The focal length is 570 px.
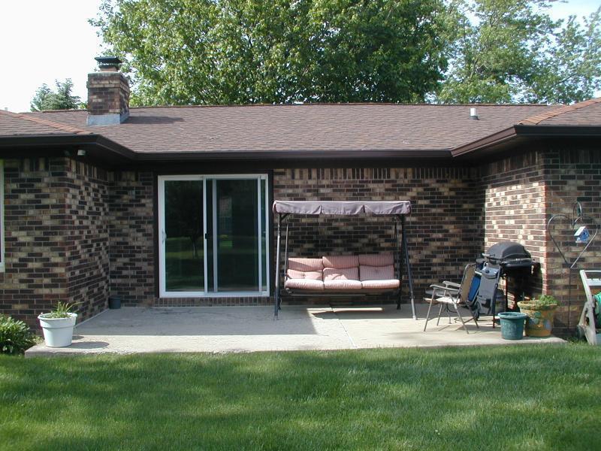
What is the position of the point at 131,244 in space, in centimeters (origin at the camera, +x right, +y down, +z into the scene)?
(-308, 35, 1044)

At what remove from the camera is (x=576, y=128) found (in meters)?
7.32

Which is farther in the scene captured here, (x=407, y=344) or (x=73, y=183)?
(x=73, y=183)

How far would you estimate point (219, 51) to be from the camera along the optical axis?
74.3ft

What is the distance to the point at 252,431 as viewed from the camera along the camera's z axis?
4.29 meters

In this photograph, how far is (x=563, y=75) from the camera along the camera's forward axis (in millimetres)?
32750

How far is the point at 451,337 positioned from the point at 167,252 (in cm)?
538

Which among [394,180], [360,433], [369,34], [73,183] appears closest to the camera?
[360,433]

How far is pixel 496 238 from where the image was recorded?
31.4ft

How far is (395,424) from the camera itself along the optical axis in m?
4.43

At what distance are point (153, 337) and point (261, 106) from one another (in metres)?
7.70

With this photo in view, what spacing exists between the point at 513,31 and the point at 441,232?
2483cm

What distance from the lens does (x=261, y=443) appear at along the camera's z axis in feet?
13.4

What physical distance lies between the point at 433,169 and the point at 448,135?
1054 mm

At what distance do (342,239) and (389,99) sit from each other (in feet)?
49.4

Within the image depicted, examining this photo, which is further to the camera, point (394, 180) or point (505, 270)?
point (394, 180)

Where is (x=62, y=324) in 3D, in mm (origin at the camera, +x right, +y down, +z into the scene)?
(-2947, 1225, 7109)

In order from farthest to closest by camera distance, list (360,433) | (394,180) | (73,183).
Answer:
1. (394,180)
2. (73,183)
3. (360,433)

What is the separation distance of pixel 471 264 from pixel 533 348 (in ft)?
6.04

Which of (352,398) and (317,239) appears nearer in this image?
(352,398)

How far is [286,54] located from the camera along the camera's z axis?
75.1ft

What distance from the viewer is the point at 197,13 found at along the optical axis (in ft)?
77.5

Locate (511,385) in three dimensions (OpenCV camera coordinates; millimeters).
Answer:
(1970, 1487, 5344)
